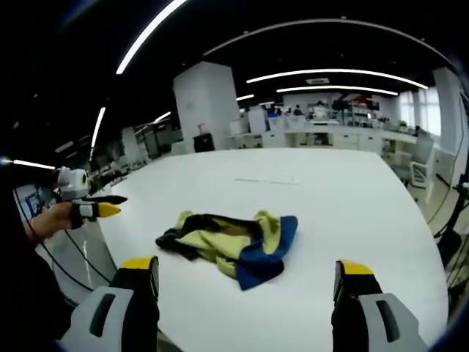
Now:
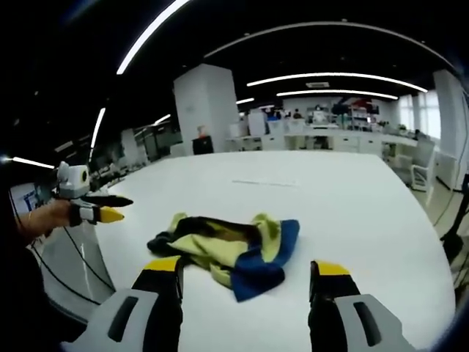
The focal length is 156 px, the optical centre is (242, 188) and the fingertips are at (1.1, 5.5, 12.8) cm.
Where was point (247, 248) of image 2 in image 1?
[250, 242]
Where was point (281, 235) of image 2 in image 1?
[280, 230]
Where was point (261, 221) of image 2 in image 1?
[263, 217]
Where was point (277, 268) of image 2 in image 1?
[277, 260]
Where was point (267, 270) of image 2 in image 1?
[268, 261]
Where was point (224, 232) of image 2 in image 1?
[228, 227]
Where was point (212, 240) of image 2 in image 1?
[217, 235]
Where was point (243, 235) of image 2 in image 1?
[246, 230]
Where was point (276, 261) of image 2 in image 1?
[276, 253]
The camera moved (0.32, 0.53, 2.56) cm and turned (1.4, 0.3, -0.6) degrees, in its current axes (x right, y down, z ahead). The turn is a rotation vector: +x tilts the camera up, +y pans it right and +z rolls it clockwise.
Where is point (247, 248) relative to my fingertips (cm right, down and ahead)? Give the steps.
Match in image 1: (250, 242)
Lens distortion: small
Corrected for the turn = (250, 242) rotated by (-1.4, -0.3, 0.6) degrees = (249, 246)
Shift in x = 249 - 247 = 2 px, too small to triangulate
Depth by eye ≈ 24.7 cm
Right of the camera ≈ 0.8 cm
Down from the camera ≈ 10.0 cm
From the fingertips = (right, down, depth) - fingertips = (0.8, 10.0, 24.7) - (1.1, 5.5, 12.8) = (-0.3, 4.5, 11.9) cm
Between the fingers? no
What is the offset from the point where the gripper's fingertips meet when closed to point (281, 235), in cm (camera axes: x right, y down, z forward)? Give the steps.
Match in image 1: (280, 230)
Lens distortion: small
Corrected for the turn = (280, 230) rotated by (-1.4, -0.3, 0.6) degrees = (279, 234)
Shift in x = 279 - 281 = -2 px, too small to triangulate
Depth by eye ≈ 25.4 cm
Right of the camera ≈ 6.6 cm
Down from the camera ≈ 8.0 cm
From the fingertips = (right, down, depth) - fingertips = (6.6, 8.0, 25.4) - (1.1, 5.5, 12.8) = (5.5, 2.5, 12.6) cm
Between the fingers? no
